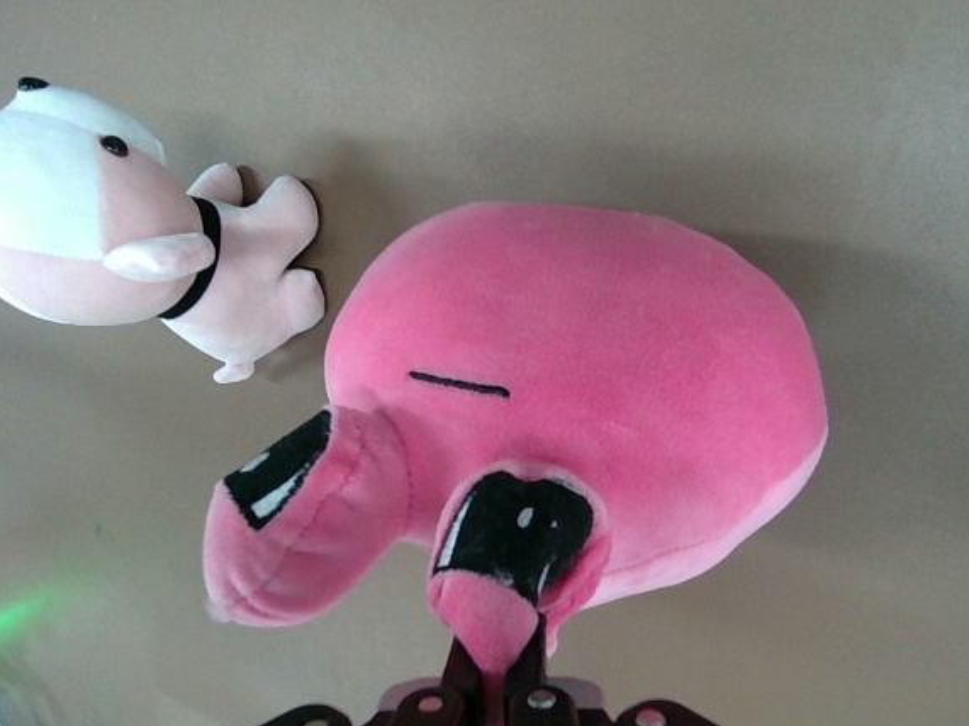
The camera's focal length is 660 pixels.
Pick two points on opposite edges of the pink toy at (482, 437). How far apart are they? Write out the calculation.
Physical span ~ 11.7 cm
Opposite edges: (333, 334), (686, 579)
Apparent span = sqrt((686 - 333)**2 + (579 - 334)**2) = 430 px
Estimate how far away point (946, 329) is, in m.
0.29
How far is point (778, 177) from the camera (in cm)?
30.3
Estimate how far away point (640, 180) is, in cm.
32.9
